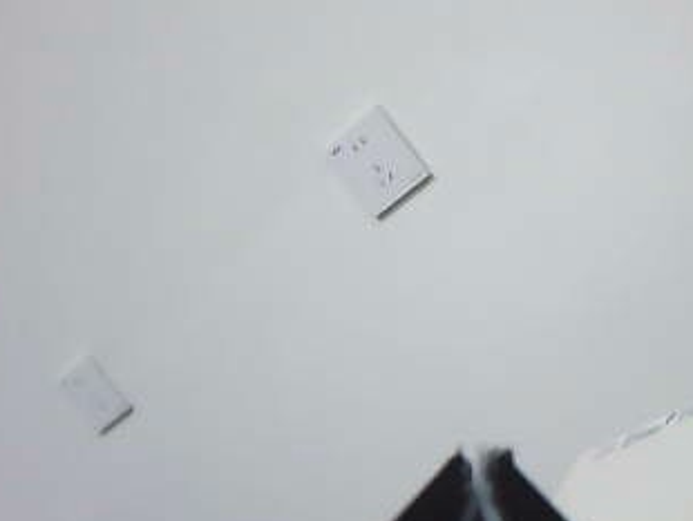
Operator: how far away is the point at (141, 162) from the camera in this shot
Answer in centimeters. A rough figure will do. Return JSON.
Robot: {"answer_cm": 112}
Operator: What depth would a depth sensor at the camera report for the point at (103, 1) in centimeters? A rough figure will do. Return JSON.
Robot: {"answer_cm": 107}
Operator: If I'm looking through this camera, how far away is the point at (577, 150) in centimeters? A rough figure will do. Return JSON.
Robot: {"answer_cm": 88}
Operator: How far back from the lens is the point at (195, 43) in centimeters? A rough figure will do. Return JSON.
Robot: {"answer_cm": 104}
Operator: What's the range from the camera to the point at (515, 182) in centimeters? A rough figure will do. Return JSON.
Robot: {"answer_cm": 92}
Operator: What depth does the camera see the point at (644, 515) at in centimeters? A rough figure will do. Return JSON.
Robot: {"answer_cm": 60}
